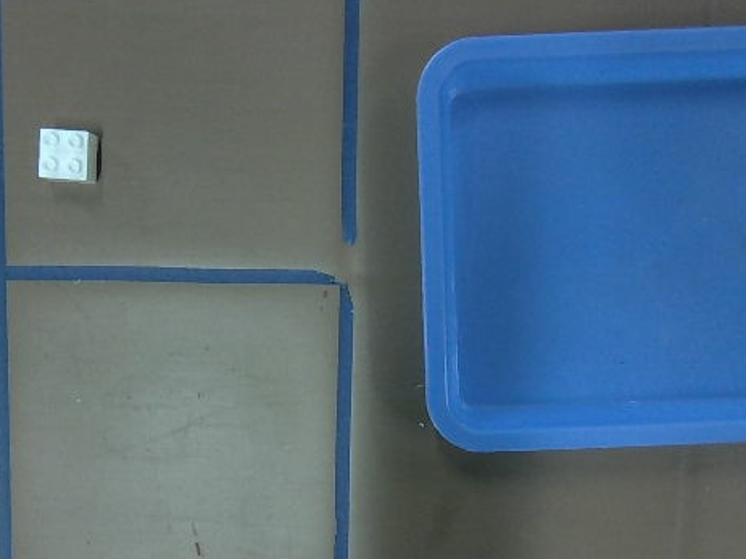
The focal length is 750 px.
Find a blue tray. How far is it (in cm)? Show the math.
Location: (638, 234)
Opposite edges: (635, 32), (647, 443)
Apparent span = sqrt((647 - 635)^2 + (443 - 32)^2) = 411 px
Real span ≈ 26.3 cm
Distance = focal length * real span / apparent span = 750 * 26.3 / 411 = 48.0 cm
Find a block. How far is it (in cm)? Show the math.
Location: (66, 149)
Opposite edges: (39, 154), (96, 157)
Apparent span = sqrt((96 - 39)^2 + (157 - 154)^2) = 57 px
Real span ≈ 3.6 cm
Distance = focal length * real span / apparent span = 750 * 3.6 / 57 = 47.4 cm
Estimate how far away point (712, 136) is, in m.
0.501
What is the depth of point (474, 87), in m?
0.497
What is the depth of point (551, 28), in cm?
49.7
